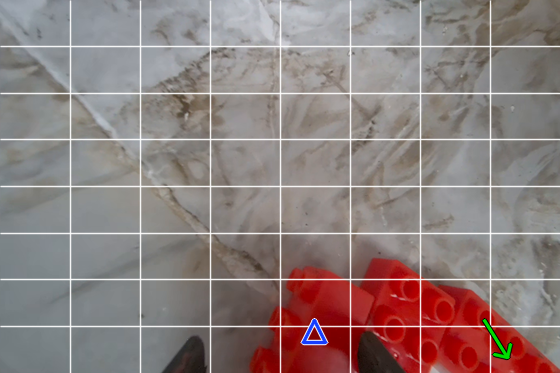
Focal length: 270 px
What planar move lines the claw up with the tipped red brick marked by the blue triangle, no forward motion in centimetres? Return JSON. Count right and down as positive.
{"right_cm": 1.1, "down_cm": -0.8}
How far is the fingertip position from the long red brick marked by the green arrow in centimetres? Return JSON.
{"result_cm": 9.9}
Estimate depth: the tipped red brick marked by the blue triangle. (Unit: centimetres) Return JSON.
{"result_cm": 9.2}
